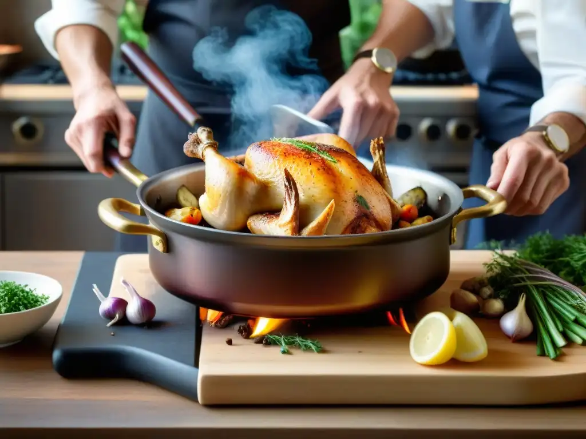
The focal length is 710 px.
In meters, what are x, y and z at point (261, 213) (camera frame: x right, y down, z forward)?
(-0.05, -0.01, 1.19)

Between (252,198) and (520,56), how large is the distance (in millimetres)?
1349

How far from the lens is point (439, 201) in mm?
1367

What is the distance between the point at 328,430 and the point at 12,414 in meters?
0.43

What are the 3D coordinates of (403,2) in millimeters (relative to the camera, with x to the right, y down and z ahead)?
(333, -657, 2160)

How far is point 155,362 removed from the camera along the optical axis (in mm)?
1062

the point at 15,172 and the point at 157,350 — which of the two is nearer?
the point at 157,350

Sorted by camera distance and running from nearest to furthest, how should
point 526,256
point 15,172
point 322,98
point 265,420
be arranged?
point 265,420 → point 526,256 → point 322,98 → point 15,172

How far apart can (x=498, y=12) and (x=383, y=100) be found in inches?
24.4

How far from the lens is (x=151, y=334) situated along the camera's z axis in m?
1.16

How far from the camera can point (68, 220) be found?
3.12 m

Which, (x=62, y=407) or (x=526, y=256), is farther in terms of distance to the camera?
(x=526, y=256)

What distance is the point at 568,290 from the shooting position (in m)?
1.24

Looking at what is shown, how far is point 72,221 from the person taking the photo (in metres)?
3.12

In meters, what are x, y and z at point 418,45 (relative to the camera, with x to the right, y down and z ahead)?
(0.39, -0.54, 2.22)

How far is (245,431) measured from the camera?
97cm

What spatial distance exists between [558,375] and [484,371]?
0.34 feet

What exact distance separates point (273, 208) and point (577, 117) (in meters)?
0.97

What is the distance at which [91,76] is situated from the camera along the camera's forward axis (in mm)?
1758

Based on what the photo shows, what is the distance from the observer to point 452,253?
62.2 inches

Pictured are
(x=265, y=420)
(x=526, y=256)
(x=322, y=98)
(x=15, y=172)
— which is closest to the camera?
(x=265, y=420)

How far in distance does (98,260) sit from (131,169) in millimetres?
223
